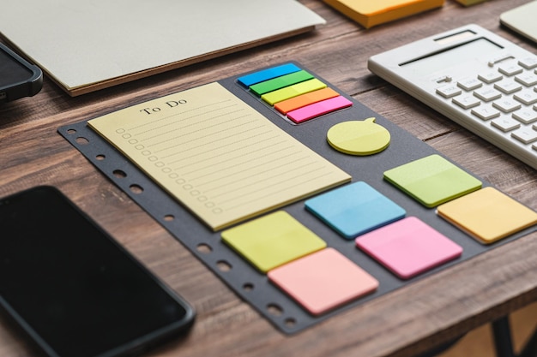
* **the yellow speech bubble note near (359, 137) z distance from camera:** 68 cm
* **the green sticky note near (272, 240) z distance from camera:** 60 cm
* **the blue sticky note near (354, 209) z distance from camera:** 63 cm
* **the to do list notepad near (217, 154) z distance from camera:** 66 cm
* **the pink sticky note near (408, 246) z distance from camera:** 60 cm
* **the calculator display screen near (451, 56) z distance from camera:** 75 cm
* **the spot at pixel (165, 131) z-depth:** 68 cm
